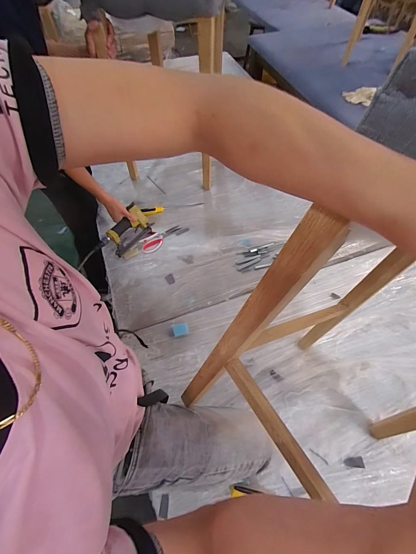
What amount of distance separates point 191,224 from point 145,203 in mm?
254

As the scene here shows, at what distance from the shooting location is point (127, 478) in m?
0.489

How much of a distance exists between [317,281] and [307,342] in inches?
9.73

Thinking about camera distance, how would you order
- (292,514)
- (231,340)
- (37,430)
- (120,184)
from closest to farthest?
(37,430), (292,514), (231,340), (120,184)

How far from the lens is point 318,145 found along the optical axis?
19.3cm

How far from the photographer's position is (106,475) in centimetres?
26.2

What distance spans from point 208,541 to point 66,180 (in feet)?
3.885

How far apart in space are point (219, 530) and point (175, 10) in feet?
3.758

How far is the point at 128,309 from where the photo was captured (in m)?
0.961

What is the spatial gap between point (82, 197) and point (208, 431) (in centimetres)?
101.5

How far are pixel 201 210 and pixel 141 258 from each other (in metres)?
0.342

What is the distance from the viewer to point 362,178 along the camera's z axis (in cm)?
17.9

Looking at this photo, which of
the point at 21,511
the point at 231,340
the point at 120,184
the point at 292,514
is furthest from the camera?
the point at 120,184

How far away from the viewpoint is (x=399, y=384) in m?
0.810

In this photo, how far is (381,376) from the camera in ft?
2.700

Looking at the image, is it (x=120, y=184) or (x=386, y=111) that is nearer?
(x=386, y=111)

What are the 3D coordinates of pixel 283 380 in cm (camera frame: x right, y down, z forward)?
(22.5, 30.7, 82.1)

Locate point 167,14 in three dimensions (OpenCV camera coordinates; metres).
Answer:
(-0.116, -0.763, 0.805)

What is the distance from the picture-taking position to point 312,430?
2.473 ft

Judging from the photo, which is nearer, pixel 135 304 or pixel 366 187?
pixel 366 187

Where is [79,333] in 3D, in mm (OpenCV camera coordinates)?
(-123, 54, 265)

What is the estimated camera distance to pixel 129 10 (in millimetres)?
822

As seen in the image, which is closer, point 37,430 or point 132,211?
point 37,430
